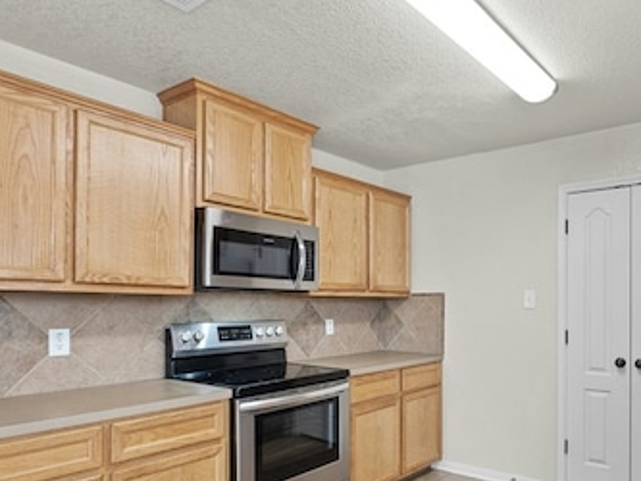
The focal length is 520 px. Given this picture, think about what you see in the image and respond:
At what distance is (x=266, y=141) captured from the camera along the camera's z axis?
10.1ft

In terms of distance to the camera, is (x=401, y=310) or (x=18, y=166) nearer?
(x=18, y=166)

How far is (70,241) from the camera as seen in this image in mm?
2435

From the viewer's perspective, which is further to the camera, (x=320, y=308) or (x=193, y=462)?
(x=320, y=308)

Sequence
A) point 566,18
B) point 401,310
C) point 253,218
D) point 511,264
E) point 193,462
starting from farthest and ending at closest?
point 401,310 > point 511,264 > point 253,218 > point 193,462 > point 566,18

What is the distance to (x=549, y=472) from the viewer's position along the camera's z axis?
3112mm

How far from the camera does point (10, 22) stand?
2462 millimetres

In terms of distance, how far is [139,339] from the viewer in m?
2.86

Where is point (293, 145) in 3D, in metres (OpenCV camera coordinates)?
(-0.12, -0.54, 3.24)

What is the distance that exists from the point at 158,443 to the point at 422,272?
242 cm

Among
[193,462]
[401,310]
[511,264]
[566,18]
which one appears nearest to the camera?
[566,18]

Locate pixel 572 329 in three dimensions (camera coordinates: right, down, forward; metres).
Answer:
(1.66, 0.58, 3.10)

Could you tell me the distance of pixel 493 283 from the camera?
3593 mm

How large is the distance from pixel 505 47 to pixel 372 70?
0.70 m

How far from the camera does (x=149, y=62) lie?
272 centimetres

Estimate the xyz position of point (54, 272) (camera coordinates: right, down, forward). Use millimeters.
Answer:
(-1025, 150, 2381)

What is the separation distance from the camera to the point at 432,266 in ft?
13.2

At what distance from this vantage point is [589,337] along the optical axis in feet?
9.90

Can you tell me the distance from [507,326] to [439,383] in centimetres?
73

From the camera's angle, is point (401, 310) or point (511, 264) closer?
point (511, 264)

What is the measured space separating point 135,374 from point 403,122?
2.06m

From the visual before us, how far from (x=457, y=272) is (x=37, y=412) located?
271cm

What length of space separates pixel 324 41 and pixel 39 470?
196cm
